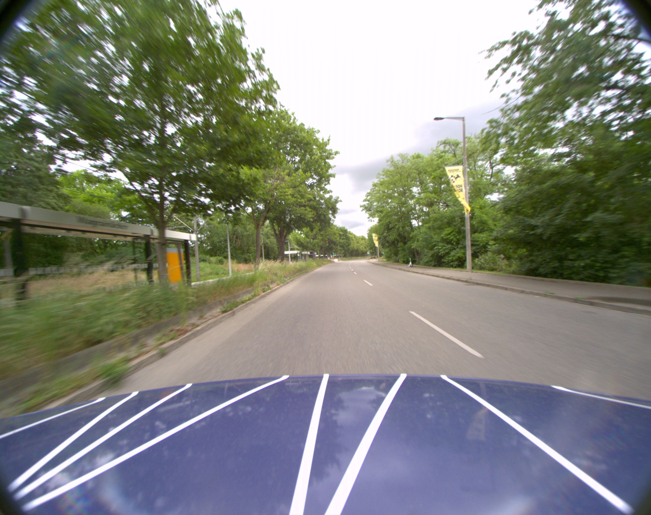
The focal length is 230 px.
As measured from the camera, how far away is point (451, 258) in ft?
62.7

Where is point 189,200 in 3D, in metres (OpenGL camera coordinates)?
(-2.92, 1.26, -4.86)

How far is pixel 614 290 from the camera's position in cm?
773

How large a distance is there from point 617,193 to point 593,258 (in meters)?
2.35

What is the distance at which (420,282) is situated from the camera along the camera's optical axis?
44.6 feet

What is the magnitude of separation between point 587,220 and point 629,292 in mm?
2910

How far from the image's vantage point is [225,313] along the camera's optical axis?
6432 millimetres

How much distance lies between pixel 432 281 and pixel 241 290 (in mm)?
11107

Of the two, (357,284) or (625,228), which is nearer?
(625,228)

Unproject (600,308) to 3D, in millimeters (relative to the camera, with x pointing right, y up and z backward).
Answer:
(7194, -1278, -6000)

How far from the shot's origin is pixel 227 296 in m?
7.73

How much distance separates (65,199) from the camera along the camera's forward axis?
1768cm

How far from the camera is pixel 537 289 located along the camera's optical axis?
29.5ft

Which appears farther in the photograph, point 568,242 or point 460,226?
point 460,226

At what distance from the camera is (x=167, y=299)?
16.9ft

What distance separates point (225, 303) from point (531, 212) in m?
15.3

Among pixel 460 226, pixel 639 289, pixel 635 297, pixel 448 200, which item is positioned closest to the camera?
pixel 635 297

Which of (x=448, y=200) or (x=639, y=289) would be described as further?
(x=448, y=200)

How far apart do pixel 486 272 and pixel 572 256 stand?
19.6 ft

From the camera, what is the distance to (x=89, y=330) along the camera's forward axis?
3280 mm

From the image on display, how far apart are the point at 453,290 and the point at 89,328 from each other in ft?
38.4

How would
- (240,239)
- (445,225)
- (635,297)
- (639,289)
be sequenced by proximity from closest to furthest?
(635,297), (639,289), (445,225), (240,239)

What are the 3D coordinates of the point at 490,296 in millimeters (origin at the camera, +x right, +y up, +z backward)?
(6232, -1363, -8701)
